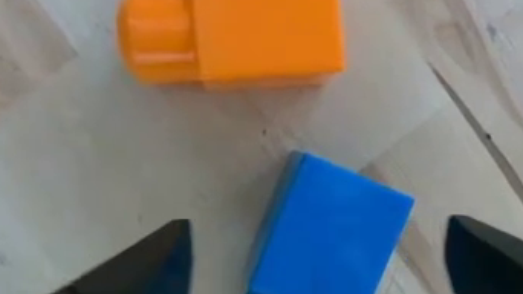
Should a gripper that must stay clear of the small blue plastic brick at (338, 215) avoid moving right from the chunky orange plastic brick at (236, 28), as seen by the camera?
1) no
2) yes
2
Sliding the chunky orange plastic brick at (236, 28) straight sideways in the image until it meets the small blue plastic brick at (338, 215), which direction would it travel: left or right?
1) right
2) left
1
